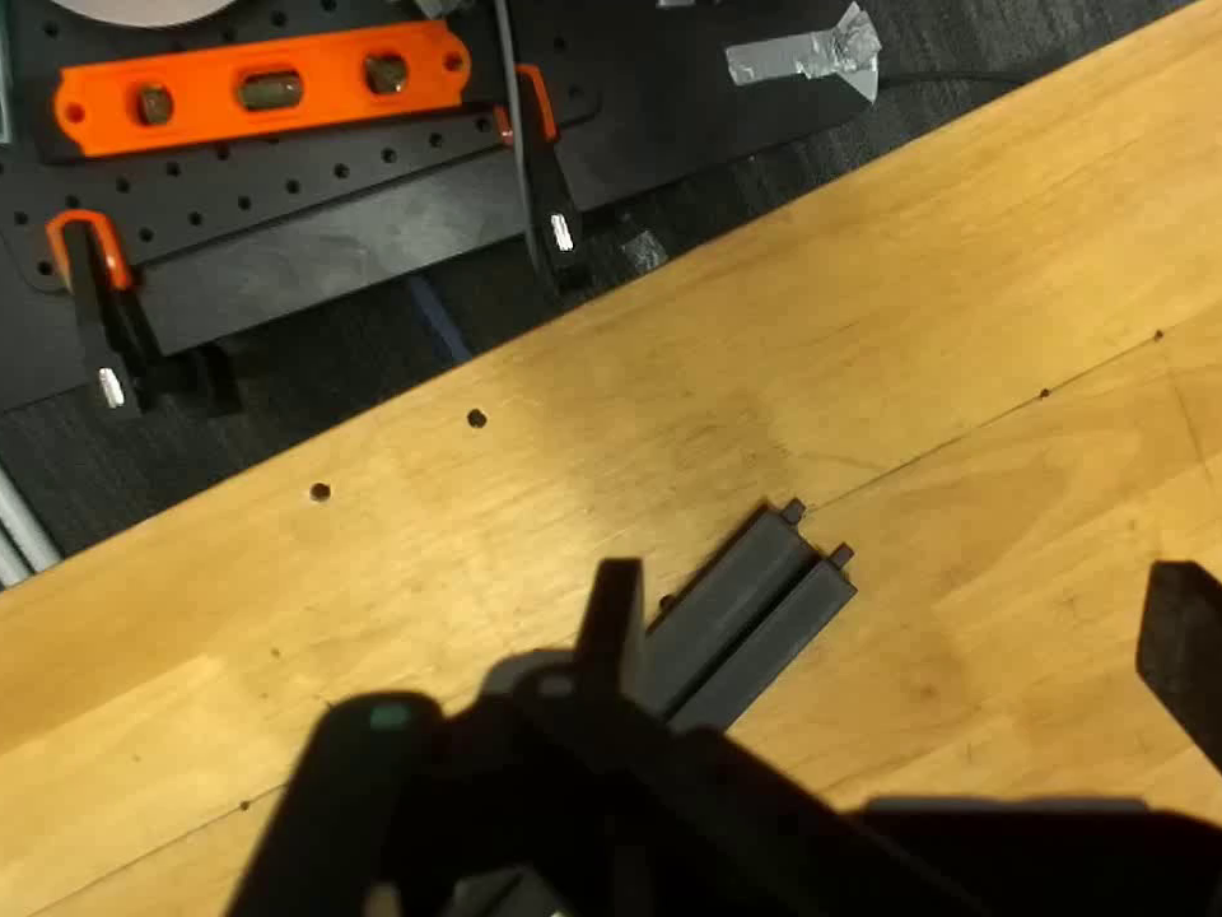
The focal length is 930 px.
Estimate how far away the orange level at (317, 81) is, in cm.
44.1
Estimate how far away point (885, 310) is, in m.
0.461
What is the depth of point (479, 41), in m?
0.463
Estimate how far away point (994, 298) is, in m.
0.468
